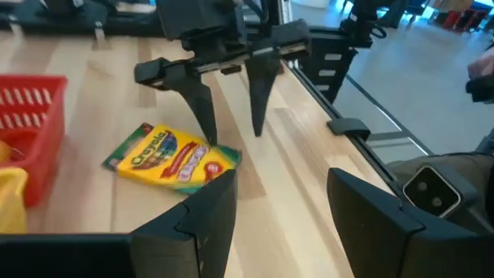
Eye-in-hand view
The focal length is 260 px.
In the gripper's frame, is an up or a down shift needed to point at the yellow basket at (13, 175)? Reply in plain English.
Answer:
For pointing at the yellow basket at (13, 175), the required vertical shift in the end effector's frame is down.
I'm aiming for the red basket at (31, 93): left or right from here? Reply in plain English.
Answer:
To grasp the red basket at (31, 93), the jaws have to slide left.
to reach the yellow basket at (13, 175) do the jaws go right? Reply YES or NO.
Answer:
NO
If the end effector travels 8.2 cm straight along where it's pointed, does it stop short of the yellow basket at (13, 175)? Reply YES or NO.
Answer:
NO
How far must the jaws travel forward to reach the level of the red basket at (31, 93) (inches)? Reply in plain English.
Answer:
Along where the gripper points, the separation between its tips and the red basket at (31, 93) is 5.4 in.
